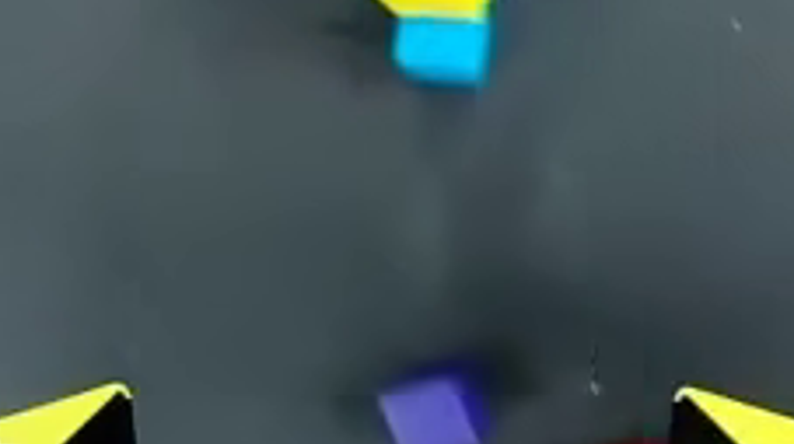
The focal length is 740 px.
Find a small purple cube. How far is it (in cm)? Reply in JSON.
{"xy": [438, 414], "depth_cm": 26.0}
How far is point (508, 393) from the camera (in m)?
0.281
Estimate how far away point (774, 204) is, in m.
0.260
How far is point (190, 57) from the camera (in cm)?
34.3
